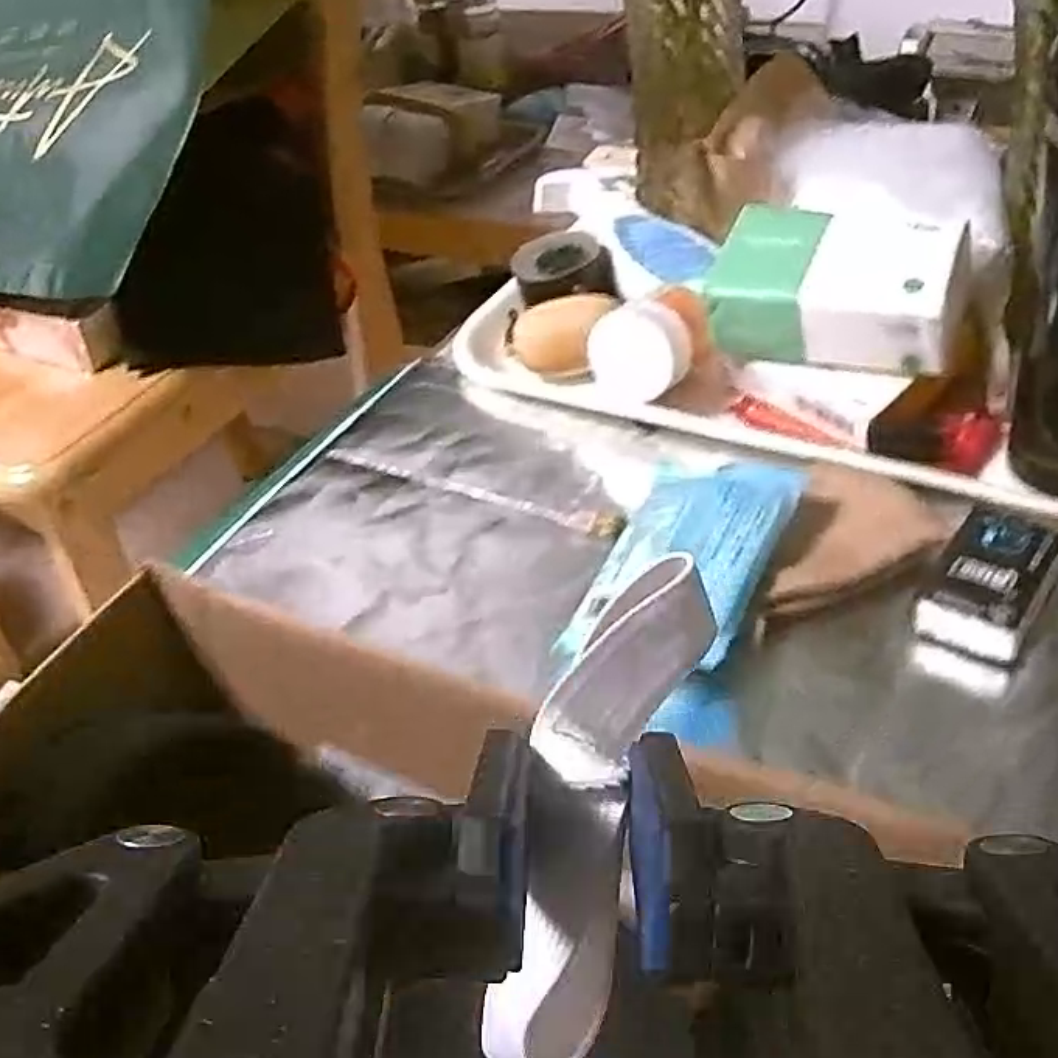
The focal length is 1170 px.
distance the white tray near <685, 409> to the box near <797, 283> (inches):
4
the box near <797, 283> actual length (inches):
5
